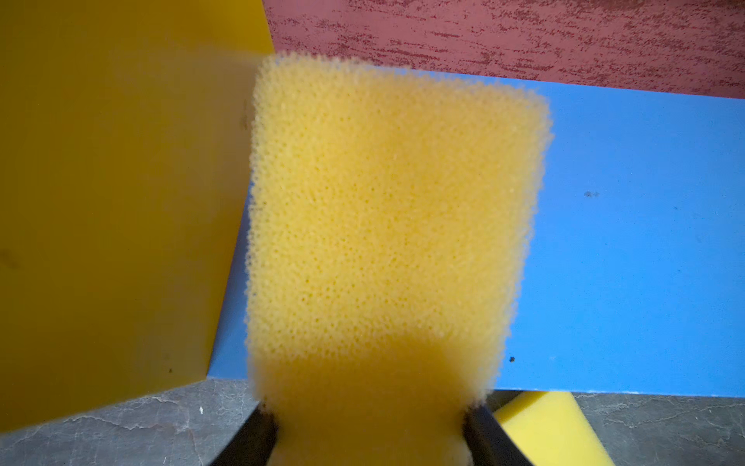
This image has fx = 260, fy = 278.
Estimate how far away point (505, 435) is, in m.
0.065
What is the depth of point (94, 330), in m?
0.069
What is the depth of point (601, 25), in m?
0.310
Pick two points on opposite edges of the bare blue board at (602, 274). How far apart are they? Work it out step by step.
True size ≈ 20.4 cm
Opposite edges: (602, 87), (602, 391)
Size in the image = 391 - 87 = 304 px
